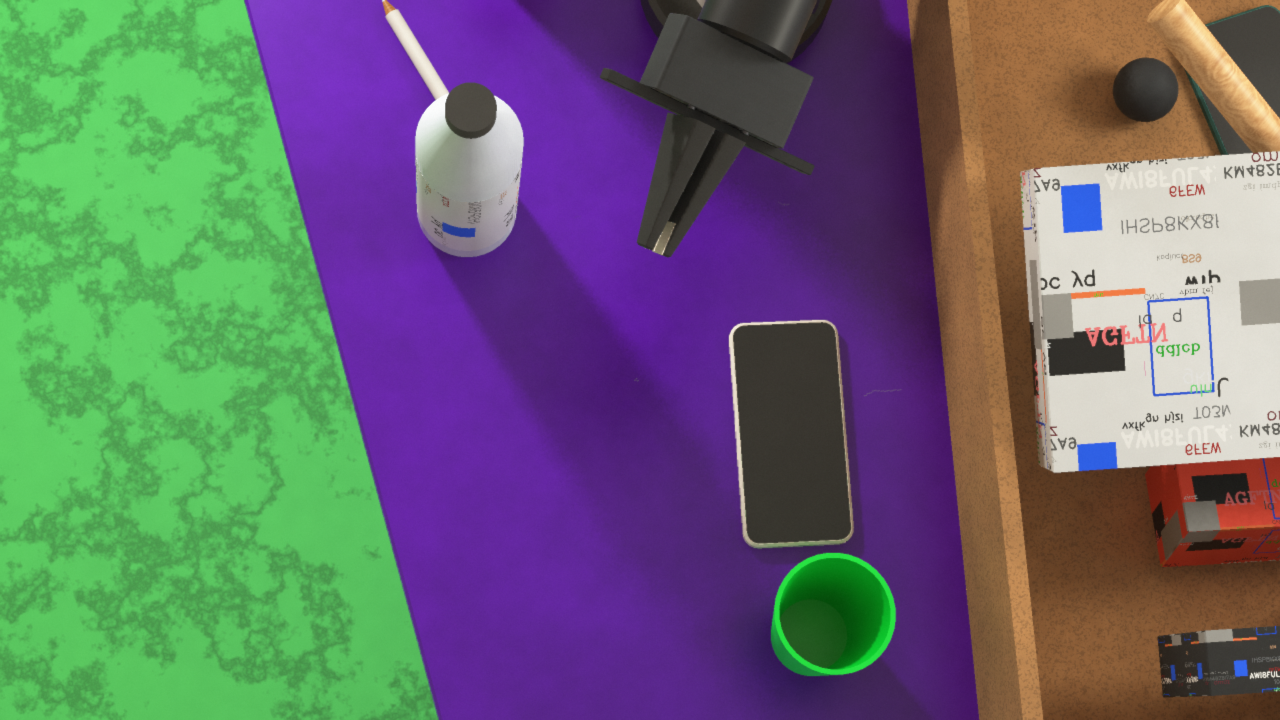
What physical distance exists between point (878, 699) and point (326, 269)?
44.8 cm

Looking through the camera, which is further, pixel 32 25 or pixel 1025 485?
pixel 32 25

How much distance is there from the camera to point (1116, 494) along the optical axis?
5.509ft

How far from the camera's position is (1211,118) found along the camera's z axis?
5.697ft

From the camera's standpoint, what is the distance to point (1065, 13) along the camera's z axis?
175.5cm

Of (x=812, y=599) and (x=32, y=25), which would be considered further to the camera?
(x=32, y=25)

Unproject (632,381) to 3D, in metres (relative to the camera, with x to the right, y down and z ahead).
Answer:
(-0.005, 0.014, 1.675)

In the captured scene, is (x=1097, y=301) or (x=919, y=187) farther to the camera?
(x=919, y=187)

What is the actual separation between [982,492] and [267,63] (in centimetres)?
54.4

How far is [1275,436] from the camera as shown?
1545 mm

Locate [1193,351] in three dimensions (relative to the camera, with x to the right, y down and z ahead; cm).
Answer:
(32.9, -0.5, 154.3)

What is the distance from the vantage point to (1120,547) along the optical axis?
1671 mm

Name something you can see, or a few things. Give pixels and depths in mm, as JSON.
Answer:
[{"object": "ball", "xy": [1145, 89], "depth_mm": 1702}, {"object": "bottle", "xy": [468, 170], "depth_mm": 1533}]

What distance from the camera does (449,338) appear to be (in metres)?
1.672

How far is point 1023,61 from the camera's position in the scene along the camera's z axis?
5.723ft

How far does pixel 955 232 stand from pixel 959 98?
86 millimetres

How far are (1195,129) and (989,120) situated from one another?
0.460ft

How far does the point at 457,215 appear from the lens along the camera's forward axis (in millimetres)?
1596
